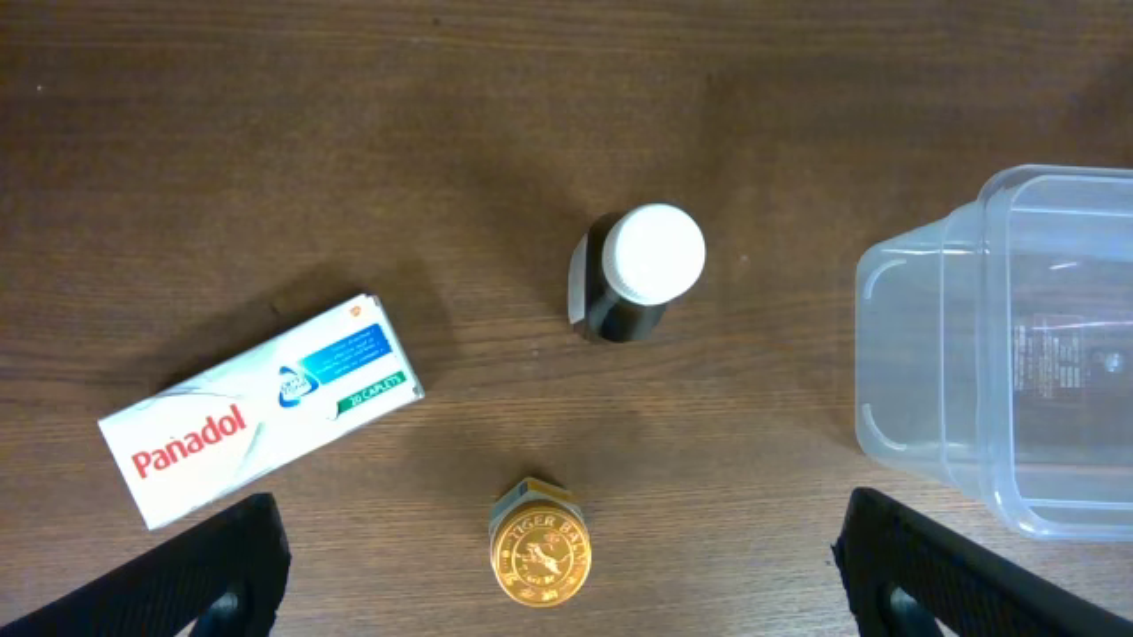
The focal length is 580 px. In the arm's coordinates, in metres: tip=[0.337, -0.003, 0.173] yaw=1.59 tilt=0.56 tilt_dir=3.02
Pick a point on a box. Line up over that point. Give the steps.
Box: pixel (324, 379)
Spot straight below the gripper: (531, 426)
Error right in the image: about -0.089 m
Error up in the image: about 0.022 m
Image right, in the arm's axes = (cos(yaw), sin(yaw)) = (cos(1.59), sin(1.59)) = (-0.019, 1.000)
Image up, in the arm's axes = (-sin(yaw), cos(yaw)) = (-1.000, -0.019)
Move = error right * image right + error up * image up = -0.089 * (-0.019, 1.000) + 0.022 * (-1.000, -0.019) = (-0.020, -0.089) m
Goal = tip + move = (0.337, -0.003) + (-0.020, -0.089) = (0.317, -0.092) m
Length of the move = sqrt((-0.020)^2 + (-0.089)^2) = 0.091 m
Lined up before the move (within 0.02 m)? 0.091 >= 0.02, so no
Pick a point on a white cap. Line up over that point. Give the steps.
White cap: pixel (655, 241)
Spot straight below the gripper: (531, 426)
Error right in the image: about 0.034 m
Error up in the image: about 0.066 m
Image right, in the arm's axes = (cos(yaw), sin(yaw)) = (cos(1.59), sin(1.59)) = (-0.019, 1.000)
Image up, in the arm's axes = (-sin(yaw), cos(yaw)) = (-1.000, -0.019)
Move = error right * image right + error up * image up = 0.034 * (-0.019, 1.000) + 0.066 * (-1.000, -0.019) = (-0.067, 0.033) m
Goal = tip + move = (0.337, -0.003) + (-0.067, 0.033) = (0.270, 0.030) m
Length of the move = sqrt((-0.067)^2 + 0.033^2) = 0.075 m
Lined up before the move (within 0.02 m)? 0.075 >= 0.02, so no
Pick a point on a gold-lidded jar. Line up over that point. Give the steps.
Gold-lidded jar: pixel (537, 529)
Spot straight below the gripper: (531, 426)
Error right in the image: about 0.001 m
Error up in the image: about -0.035 m
Image right, in the arm's axes = (cos(yaw), sin(yaw)) = (cos(1.59), sin(1.59)) = (-0.019, 1.000)
Image up, in the arm's axes = (-sin(yaw), cos(yaw)) = (-1.000, -0.019)
Move = error right * image right + error up * image up = 0.001 * (-0.019, 1.000) + (-0.035) * (-1.000, -0.019) = (0.035, 0.002) m
Goal = tip + move = (0.337, -0.003) + (0.035, 0.002) = (0.372, -0.001) m
Length of the move = sqrt(0.035^2 + 0.002^2) = 0.035 m
Lined up before the move (within 0.02 m)? 0.035 >= 0.02, so no
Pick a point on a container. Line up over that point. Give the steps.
Container: pixel (997, 291)
Spot straight below the gripper: (531, 426)
Error right in the image: about 0.167 m
Error up in the image: about 0.058 m
Image right, in the arm's axes = (cos(yaw), sin(yaw)) = (cos(1.59), sin(1.59)) = (-0.019, 1.000)
Image up, in the arm's axes = (-sin(yaw), cos(yaw)) = (-1.000, -0.019)
Move = error right * image right + error up * image up = 0.167 * (-0.019, 1.000) + 0.058 * (-1.000, -0.019) = (-0.061, 0.166) m
Goal = tip + move = (0.337, -0.003) + (-0.061, 0.166) = (0.276, 0.163) m
Length of the move = sqrt((-0.061)^2 + 0.166^2) = 0.177 m
Lined up before the move (within 0.02 m)? 0.177 >= 0.02, so no
